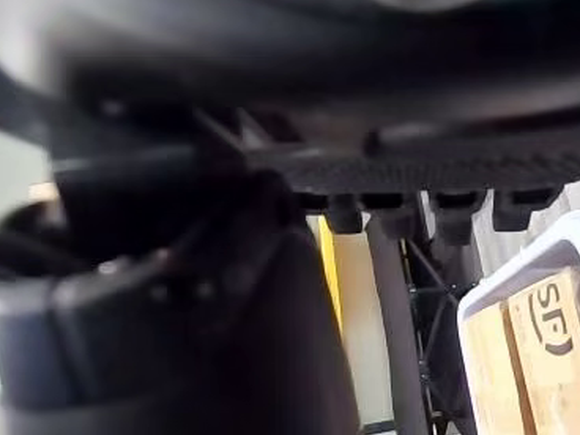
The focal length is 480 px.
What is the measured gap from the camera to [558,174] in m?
0.068

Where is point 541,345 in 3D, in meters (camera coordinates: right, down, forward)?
(0.239, 0.123, 0.414)

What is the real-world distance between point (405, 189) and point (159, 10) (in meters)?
0.043

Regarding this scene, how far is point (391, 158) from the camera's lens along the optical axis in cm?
6.2

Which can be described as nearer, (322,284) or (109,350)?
(109,350)

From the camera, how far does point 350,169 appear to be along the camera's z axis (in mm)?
68

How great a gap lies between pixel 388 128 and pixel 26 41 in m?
0.039

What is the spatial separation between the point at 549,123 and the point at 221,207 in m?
0.039

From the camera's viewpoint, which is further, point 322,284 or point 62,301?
point 322,284

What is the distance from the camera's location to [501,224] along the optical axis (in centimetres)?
11.2

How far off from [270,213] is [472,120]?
1.04 inches

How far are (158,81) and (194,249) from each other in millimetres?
18

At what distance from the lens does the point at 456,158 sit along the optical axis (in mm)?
62

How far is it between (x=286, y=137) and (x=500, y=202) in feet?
0.211

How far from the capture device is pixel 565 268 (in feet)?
1.263

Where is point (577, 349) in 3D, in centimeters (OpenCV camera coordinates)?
(24.4, 11.2, 36.3)

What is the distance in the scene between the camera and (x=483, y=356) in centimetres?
51.7

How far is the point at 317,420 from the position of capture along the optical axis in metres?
0.061

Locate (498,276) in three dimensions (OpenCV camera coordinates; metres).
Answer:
(0.220, 0.062, 0.474)

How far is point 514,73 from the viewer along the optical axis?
0.154ft
